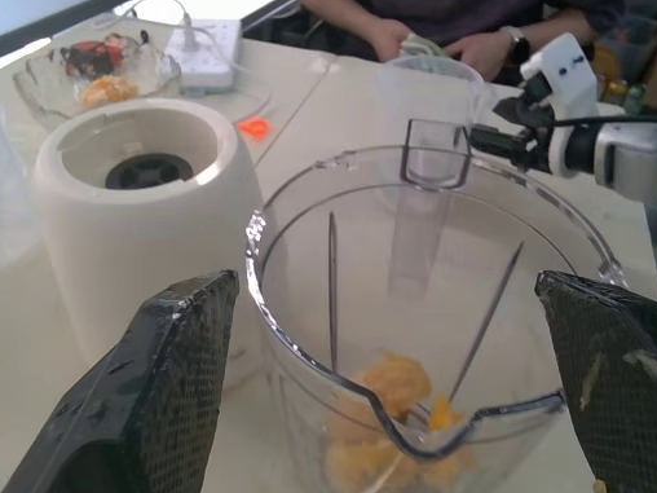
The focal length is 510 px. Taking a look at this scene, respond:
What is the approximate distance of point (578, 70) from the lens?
40.9 cm

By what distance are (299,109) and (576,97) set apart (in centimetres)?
31.2

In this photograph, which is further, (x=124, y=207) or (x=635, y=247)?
(x=635, y=247)

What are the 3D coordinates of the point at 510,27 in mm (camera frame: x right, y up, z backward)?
(308, 373, -855)

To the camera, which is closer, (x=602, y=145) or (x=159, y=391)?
(x=159, y=391)

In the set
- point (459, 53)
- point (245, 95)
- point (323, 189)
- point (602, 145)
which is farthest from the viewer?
point (459, 53)

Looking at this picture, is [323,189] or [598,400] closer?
[598,400]

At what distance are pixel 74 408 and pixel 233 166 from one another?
213 millimetres

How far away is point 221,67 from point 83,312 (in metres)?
0.423

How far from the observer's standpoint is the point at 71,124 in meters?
0.277

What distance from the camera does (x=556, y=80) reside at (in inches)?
15.74

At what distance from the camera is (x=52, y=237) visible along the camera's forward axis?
0.843ft

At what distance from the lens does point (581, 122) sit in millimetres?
388

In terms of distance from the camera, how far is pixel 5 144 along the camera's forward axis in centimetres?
37.9

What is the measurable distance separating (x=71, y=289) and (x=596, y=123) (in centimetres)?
37.8

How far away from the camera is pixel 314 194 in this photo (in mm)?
218

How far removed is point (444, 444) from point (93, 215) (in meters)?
0.191

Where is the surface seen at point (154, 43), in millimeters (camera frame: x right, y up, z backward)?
(-241, 281, -707)

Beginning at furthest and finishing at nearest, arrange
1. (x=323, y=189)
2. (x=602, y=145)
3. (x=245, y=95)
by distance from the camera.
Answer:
(x=245, y=95)
(x=602, y=145)
(x=323, y=189)

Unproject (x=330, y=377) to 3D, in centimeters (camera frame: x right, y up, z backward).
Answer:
(0.0, -3.4, -13.4)

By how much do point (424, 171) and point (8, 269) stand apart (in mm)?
348

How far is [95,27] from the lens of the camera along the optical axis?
747 mm

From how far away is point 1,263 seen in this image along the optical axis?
40.2 centimetres
